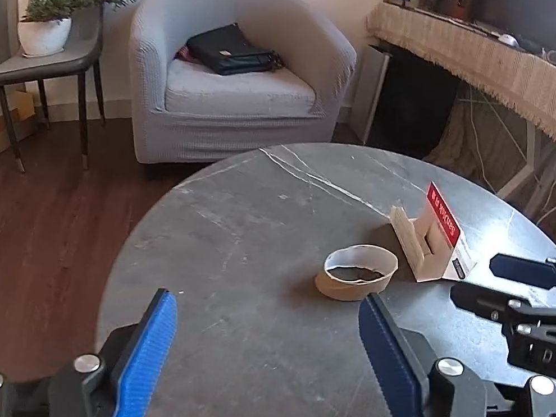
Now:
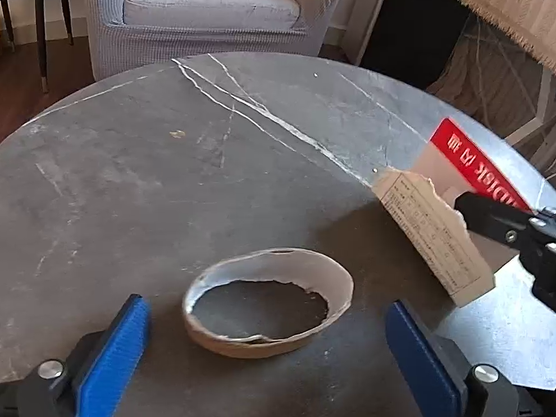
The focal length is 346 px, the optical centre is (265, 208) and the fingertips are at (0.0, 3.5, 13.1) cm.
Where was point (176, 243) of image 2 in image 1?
[301, 252]
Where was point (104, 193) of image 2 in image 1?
[252, 229]
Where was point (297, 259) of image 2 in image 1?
[371, 251]
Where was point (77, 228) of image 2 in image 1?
[241, 246]
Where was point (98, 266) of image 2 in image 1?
[262, 264]
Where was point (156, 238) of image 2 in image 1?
[290, 250]
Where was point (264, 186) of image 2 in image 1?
[340, 223]
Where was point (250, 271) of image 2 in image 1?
[348, 258]
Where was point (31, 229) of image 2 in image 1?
[209, 247]
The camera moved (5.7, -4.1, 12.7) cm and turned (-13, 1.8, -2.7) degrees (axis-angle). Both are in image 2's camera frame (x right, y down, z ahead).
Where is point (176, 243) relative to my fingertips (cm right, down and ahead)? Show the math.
In image 1: (301, 252)
Lens distortion: small
Corrected for the turn = (301, 252) rotated by (13, -1.8, 2.7) degrees = (290, 175)
Disparity in x = 290 - 176 = 114 px
Pixels from centre = 290 - 265 = 25 px
Depth = (focal length * move right - pixels from centre * move ahead) / disparity = (346 * 5.7 - 25 * 12.7) / 114 = (1972.2 - 317.5) / 114 = 1654.7 / 114 = 14.5 cm
Right of the camera ~ -3.9 cm
Down from the camera ~ 1.5 cm
Offset = (right, down, depth) - fingertips = (-3.9, 1.5, 14.5) - (0.0, 3.5, 13.1) = (-3.9, -2.0, 1.4) cm
Is that point where the fingertips would close? no
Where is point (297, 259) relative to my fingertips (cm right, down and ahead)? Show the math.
In image 1: (371, 251)
Lens distortion: small
Corrected for the turn = (371, 251) rotated by (13, -1.8, 2.7) degrees = (359, 177)
Disparity in y = 177 - 259 = -82 px
Pixels from centre = 177 - 208 = -31 px
Depth = (focal length * move down - pixels from centre * move ahead) / disparity = (346 * (-4.1) - (-31) * 12.7) / (-82) = (-1418.6 - (-393.7)) / (-82) = -1024.9 / (-82) = 12.5 cm
Right of the camera = (x - centre x) * depth / focal length = (297 - 265) * 12.5 / 346 = 1.2 cm
Down from the camera = (y - centre y) * depth / focal length = (259 - 208) * 12.5 / 346 = 1.8 cm
Offset = (right, down, depth) - fingertips = (1.2, 1.8, 12.5) - (0.0, 3.5, 13.1) = (1.2, -1.7, -0.6) cm
Is that point where the fingertips would close? maybe
